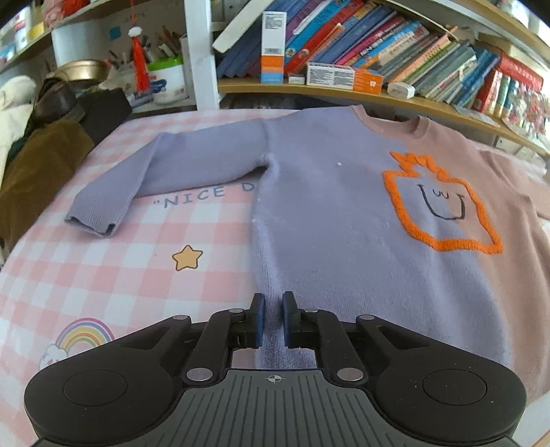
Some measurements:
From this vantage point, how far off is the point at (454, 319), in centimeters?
14.2 cm or so.

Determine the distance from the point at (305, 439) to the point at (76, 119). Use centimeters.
I'd say 51.6 cm.

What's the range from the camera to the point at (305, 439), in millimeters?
Roughly 39 mm from the viewpoint.

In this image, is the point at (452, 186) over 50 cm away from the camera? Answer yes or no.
no

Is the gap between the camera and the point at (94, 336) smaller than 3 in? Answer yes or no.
no

